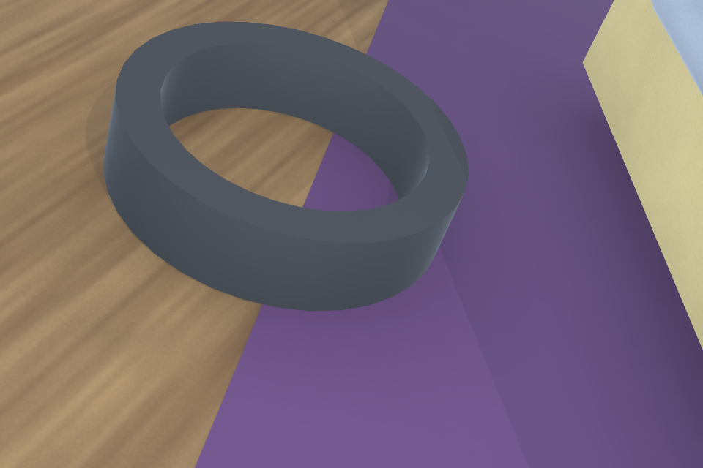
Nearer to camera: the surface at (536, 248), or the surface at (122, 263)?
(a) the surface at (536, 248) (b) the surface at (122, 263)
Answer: b
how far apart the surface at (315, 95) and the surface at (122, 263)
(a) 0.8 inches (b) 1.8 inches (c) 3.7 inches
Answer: c
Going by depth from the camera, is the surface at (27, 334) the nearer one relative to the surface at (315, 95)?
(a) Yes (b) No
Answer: a
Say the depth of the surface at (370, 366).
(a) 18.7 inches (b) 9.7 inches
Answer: b
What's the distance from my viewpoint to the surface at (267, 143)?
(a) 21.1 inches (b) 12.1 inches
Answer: b
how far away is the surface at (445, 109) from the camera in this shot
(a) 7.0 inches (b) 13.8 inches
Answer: b
